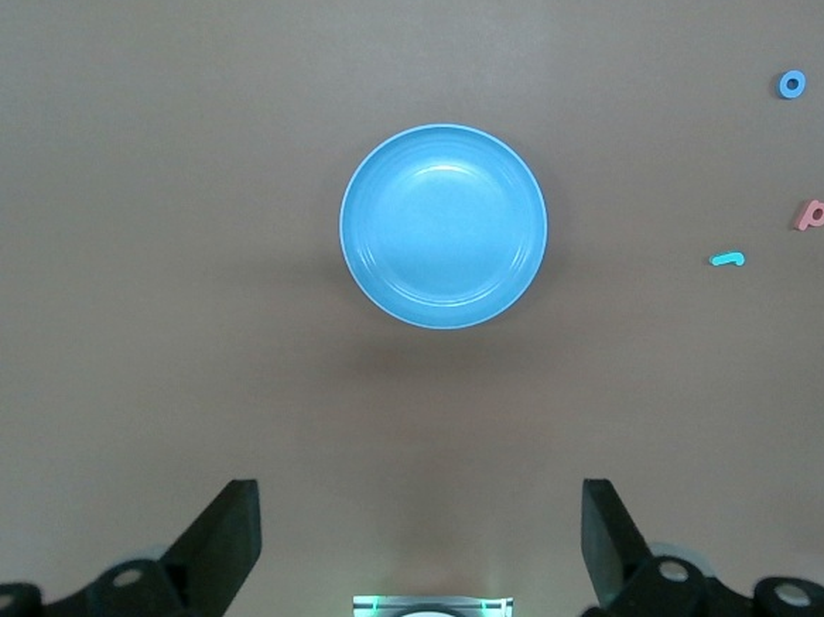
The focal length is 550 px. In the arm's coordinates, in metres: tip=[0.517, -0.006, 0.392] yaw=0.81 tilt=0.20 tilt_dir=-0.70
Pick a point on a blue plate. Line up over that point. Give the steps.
Blue plate: at (444, 213)
Going straight down, the gripper lands at: (441, 233)
Offset right in the image ≈ 0.004 m
Offset up in the image ≈ 0.019 m
Image right, in the arm's axes = (cos(yaw), sin(yaw)) = (cos(0.81), sin(0.81)) = (0.689, 0.724)
Image up, in the arm's axes = (-sin(yaw), cos(yaw)) = (-0.724, 0.689)
Move = offset right * image right + offset up * image up = 0.004 * (0.689, 0.724) + 0.019 * (-0.724, 0.689) = (-0.011, 0.016) m
New position = tip + move = (0.517, -0.006) + (-0.011, 0.016) = (0.506, 0.010) m
Distance to move = sqrt((-0.011)^2 + 0.016^2) = 0.019 m
Lined up before moving (within 0.02 m)? 0.019 < 0.02, so yes
